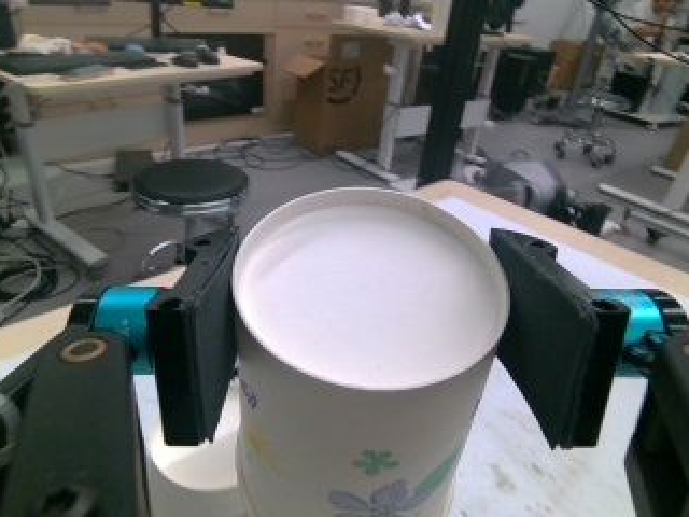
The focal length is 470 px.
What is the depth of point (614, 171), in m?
2.91
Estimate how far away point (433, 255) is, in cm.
9.8
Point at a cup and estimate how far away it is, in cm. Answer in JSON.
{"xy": [367, 356], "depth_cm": 8.0}
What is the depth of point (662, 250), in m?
2.03
